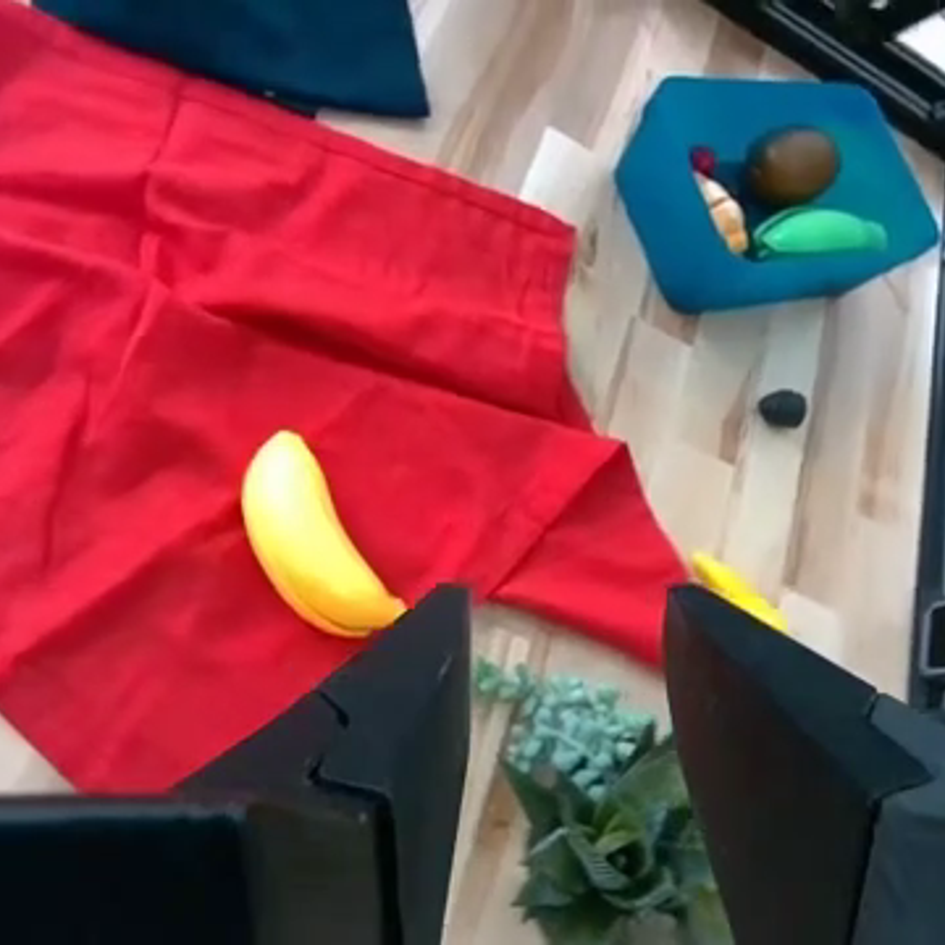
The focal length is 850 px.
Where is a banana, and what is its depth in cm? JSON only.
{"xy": [321, 576], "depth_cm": 35.0}
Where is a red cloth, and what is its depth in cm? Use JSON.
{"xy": [64, 266], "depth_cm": 36.6}
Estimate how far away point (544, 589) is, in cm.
41.4
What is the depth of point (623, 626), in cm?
42.2
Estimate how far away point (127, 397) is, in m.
0.364
